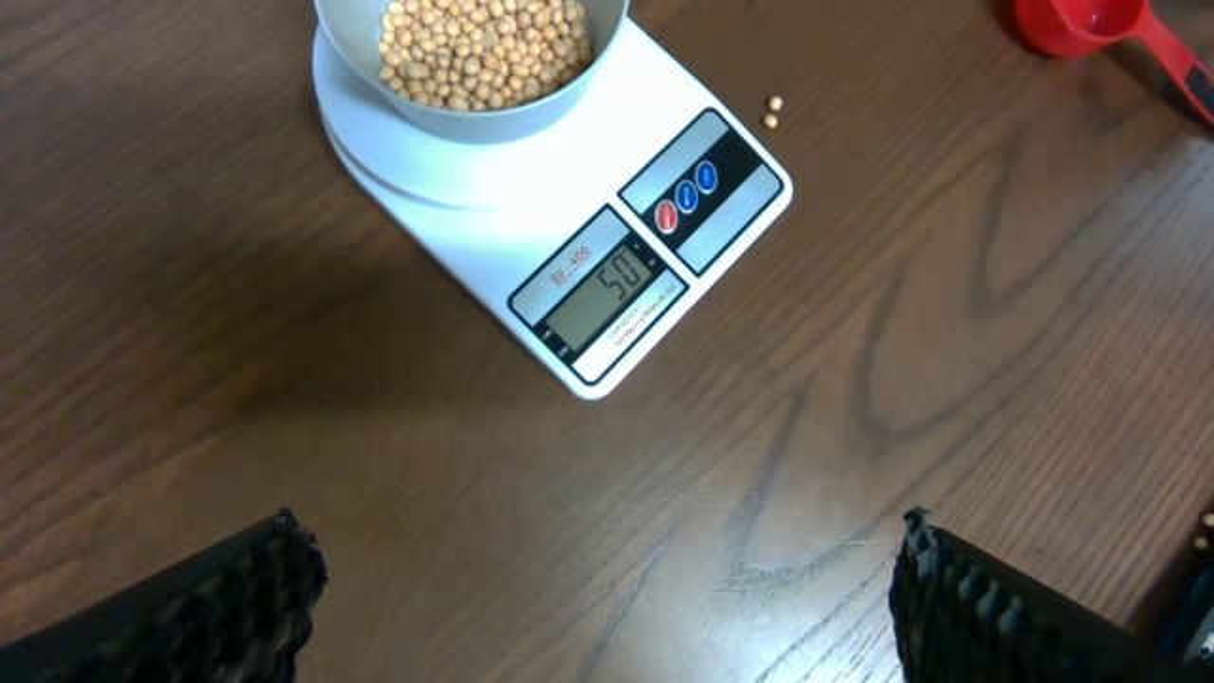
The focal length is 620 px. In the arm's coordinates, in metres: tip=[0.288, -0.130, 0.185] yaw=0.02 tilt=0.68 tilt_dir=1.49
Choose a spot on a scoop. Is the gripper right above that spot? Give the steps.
Scoop: at (1072, 27)
Going straight down, the gripper lands at: (571, 505)
Error right in the image ~ 0.259 m
Error up in the image ~ 0.250 m
Image right, in the arm's axes = (cos(yaw), sin(yaw)) = (cos(0.02), sin(0.02)) = (1.000, 0.020)
Image up, in the arm's axes = (-sin(yaw), cos(yaw)) = (-0.020, 1.000)
Move = error right * image right + error up * image up = 0.259 * (1.000, 0.020) + 0.250 * (-0.020, 1.000) = (0.254, 0.255) m
Goal = tip + move = (0.288, -0.130) + (0.254, 0.255) = (0.542, 0.125) m
Length of the move = sqrt(0.254**2 + 0.255**2) = 0.360 m
Lined up (within 0.02 m)? 0.360 >= 0.02, so no
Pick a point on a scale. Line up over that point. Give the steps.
Scale: at (592, 219)
Going straight down, the gripper lands at: (571, 505)
Error right in the image ~ 0.006 m
Error up in the image ~ 0.129 m
Image right, in the arm's axes = (cos(yaw), sin(yaw)) = (cos(0.02), sin(0.02)) = (1.000, 0.020)
Image up, in the arm's axes = (-sin(yaw), cos(yaw)) = (-0.020, 1.000)
Move = error right * image right + error up * image up = 0.006 * (1.000, 0.020) + 0.129 * (-0.020, 1.000) = (0.003, 0.129) m
Goal = tip + move = (0.288, -0.130) + (0.003, 0.129) = (0.291, -0.001) m
Length of the move = sqrt(0.003**2 + 0.129**2) = 0.129 m
Lined up already (within 0.02 m)? 0.129 >= 0.02, so no
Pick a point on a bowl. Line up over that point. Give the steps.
Bowl: at (355, 27)
Going straight down, the gripper lands at: (571, 505)
Error right in the image ~ -0.093 m
Error up in the image ~ 0.186 m
Image right, in the arm's axes = (cos(yaw), sin(yaw)) = (cos(0.02), sin(0.02)) = (1.000, 0.020)
Image up, in the arm's axes = (-sin(yaw), cos(yaw)) = (-0.020, 1.000)
Move = error right * image right + error up * image up = -0.093 * (1.000, 0.020) + 0.186 * (-0.020, 1.000) = (-0.097, 0.184) m
Goal = tip + move = (0.288, -0.130) + (-0.097, 0.184) = (0.191, 0.054) m
Length of the move = sqrt((-0.097)**2 + 0.184**2) = 0.208 m
Lined up already (within 0.02 m)? 0.208 >= 0.02, so no
